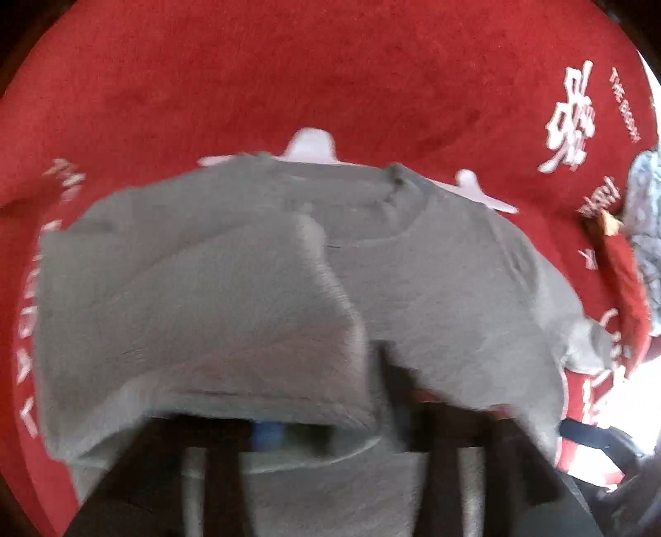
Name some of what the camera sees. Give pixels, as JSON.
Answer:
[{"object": "red blanket", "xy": [288, 81]}]

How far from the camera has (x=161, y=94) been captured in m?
0.122

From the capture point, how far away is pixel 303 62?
13.5 cm
